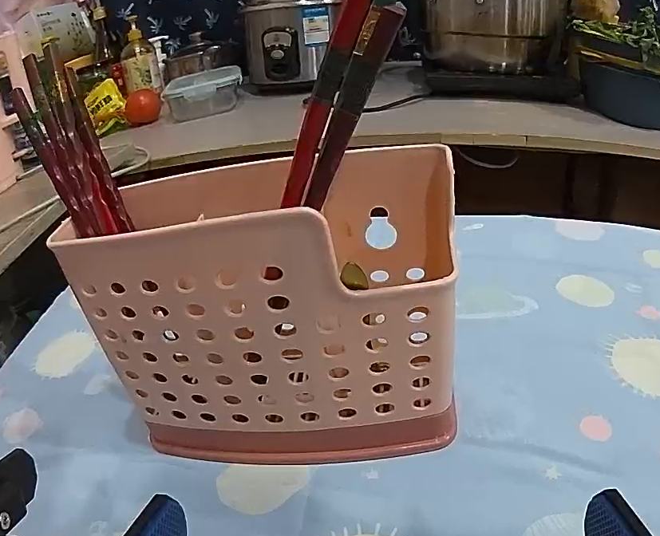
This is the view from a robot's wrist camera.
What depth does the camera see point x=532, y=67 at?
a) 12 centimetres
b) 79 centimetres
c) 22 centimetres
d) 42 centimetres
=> b) 79 centimetres
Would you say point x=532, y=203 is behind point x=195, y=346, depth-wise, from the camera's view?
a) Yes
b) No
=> a) Yes
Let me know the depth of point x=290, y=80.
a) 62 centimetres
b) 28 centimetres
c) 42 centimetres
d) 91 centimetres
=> d) 91 centimetres
